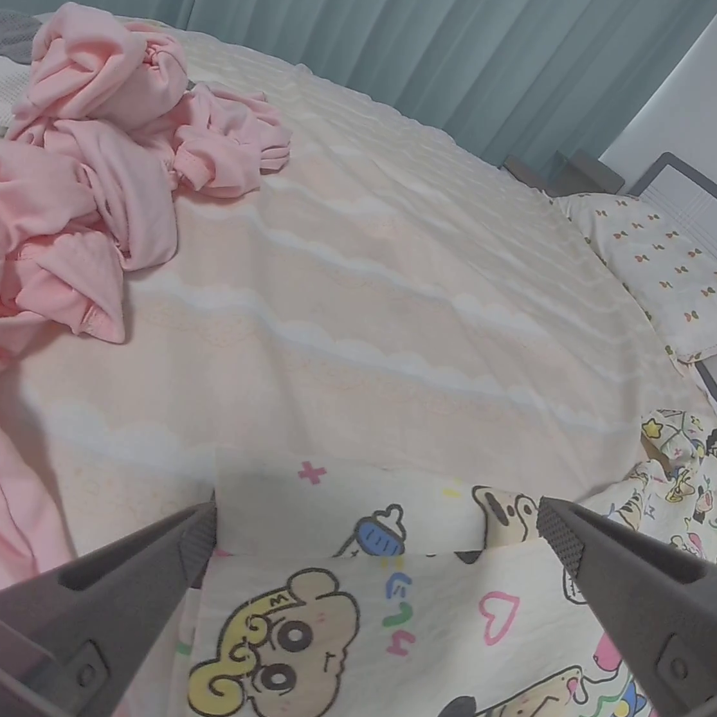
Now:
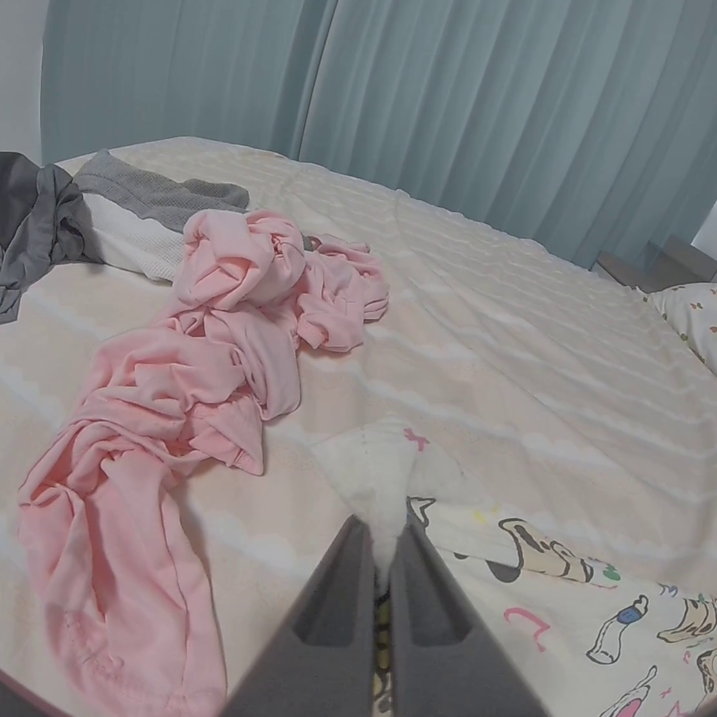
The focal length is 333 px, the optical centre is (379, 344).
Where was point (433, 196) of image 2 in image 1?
[338, 77]
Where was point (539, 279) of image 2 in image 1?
[451, 164]
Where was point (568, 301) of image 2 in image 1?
[481, 188]
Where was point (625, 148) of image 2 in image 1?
[547, 56]
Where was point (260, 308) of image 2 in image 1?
[126, 131]
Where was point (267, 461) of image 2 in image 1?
[132, 323]
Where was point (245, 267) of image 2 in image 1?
[104, 55]
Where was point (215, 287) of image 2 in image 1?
[60, 85]
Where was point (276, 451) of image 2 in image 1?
[145, 309]
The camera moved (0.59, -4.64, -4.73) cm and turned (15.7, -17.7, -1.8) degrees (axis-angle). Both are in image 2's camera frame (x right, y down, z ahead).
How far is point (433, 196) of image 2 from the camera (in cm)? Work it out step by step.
In image 1: (338, 77)
Lens distortion: too large to triangulate
Depth ≈ 116.8 cm
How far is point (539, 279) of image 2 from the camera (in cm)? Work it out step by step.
In image 1: (451, 164)
Lens distortion: too large to triangulate
Depth ≈ 66.6 cm
